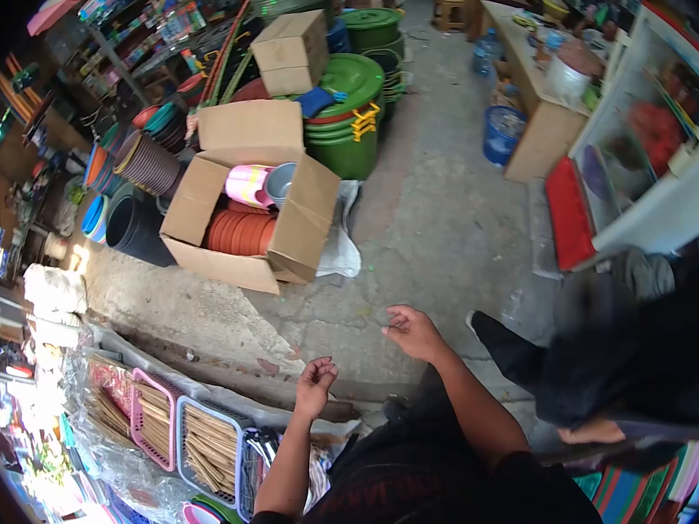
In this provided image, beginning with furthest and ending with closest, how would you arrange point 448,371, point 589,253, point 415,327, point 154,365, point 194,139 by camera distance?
point 194,139, point 154,365, point 589,253, point 415,327, point 448,371

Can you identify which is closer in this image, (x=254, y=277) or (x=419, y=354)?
(x=419, y=354)

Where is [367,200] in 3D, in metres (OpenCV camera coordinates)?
(0.100, -0.345, 1.481)

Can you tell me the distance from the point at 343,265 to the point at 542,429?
1436 mm

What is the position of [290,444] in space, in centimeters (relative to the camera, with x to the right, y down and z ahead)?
(-10.3, 30.5, 36.9)

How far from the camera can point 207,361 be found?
1371mm

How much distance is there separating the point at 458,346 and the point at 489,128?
1.23 metres

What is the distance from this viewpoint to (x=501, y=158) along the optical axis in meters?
1.35

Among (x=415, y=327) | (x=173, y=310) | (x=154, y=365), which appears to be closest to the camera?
(x=415, y=327)

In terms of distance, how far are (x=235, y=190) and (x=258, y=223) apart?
0.650ft

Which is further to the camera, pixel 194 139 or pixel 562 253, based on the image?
pixel 194 139

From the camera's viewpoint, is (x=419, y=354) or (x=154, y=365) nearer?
(x=419, y=354)

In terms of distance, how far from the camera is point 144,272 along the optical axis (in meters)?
1.57

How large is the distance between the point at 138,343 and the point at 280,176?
4.911 ft

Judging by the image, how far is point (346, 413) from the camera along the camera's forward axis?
3.711ft

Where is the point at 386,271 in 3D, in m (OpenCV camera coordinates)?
(0.187, 0.048, 1.370)

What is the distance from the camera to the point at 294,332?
133.8cm

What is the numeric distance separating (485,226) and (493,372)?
0.78 m

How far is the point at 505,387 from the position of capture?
3.660ft

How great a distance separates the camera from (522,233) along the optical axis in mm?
1268

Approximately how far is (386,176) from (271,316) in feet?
3.35

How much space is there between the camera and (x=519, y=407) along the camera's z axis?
104.1cm

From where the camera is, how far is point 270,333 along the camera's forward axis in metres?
1.35
